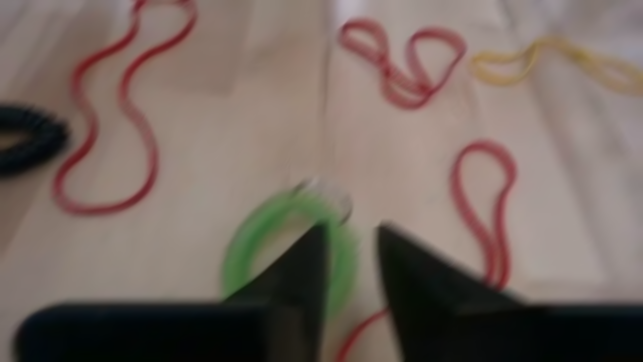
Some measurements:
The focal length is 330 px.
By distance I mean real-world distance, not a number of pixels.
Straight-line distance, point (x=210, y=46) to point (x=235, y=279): 13.2 cm.
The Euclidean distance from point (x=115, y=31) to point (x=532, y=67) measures 26.1 cm.
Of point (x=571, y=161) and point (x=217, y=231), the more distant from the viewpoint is point (x=571, y=161).
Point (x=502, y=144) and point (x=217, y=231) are 15.5 cm apart.
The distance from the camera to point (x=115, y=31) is 17.8 cm.
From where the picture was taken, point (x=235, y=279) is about 12.1 cm away.
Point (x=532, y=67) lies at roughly 22.0 cm from the camera.
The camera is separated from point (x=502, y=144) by 17.8 cm.
